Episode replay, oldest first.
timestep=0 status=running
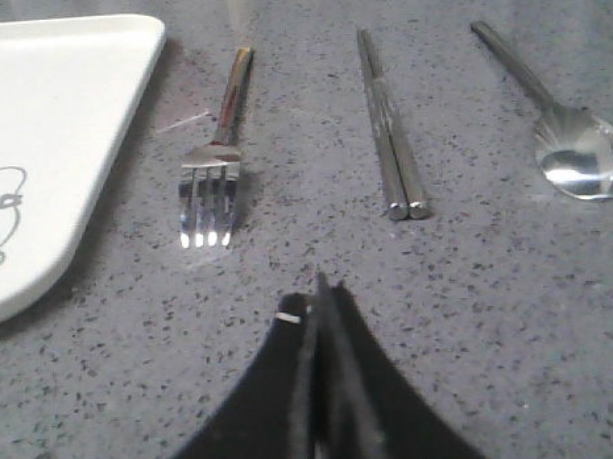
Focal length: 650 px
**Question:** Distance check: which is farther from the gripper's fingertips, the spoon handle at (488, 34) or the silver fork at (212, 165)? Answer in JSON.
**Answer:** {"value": "spoon handle"}

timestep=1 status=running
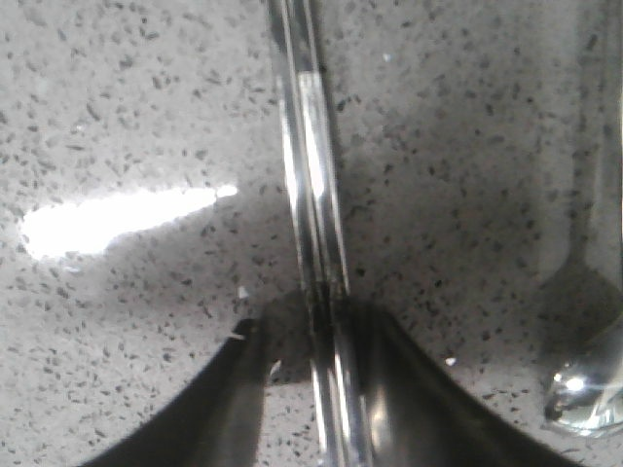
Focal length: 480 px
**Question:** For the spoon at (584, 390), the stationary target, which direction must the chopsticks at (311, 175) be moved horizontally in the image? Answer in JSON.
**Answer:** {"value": "right"}

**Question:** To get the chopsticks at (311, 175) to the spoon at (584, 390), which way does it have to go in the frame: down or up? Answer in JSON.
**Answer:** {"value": "down"}

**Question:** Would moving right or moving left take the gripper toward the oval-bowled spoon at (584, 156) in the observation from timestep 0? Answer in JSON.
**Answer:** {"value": "right"}

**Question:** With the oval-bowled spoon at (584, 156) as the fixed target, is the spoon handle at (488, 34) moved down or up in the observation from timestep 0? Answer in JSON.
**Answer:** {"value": "down"}

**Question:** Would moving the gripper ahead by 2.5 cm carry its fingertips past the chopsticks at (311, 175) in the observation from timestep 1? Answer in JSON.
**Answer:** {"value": true}

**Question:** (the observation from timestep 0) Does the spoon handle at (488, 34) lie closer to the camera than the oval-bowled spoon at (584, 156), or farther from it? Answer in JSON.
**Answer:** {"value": "farther"}

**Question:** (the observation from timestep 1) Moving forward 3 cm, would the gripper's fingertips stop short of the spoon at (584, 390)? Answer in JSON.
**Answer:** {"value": false}

